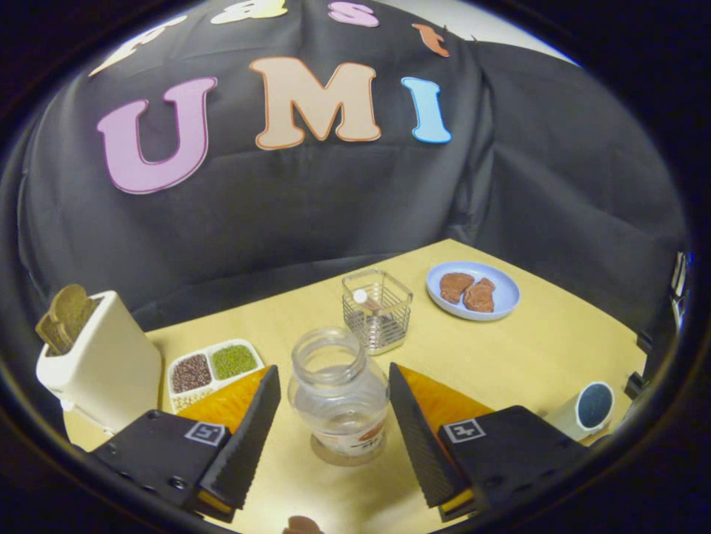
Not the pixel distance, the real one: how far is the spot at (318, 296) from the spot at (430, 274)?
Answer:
234 millimetres
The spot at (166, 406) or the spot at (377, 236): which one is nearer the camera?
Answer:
the spot at (166, 406)
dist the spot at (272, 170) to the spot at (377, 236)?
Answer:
360 millimetres
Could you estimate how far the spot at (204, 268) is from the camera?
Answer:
474 millimetres
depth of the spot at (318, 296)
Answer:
450 millimetres
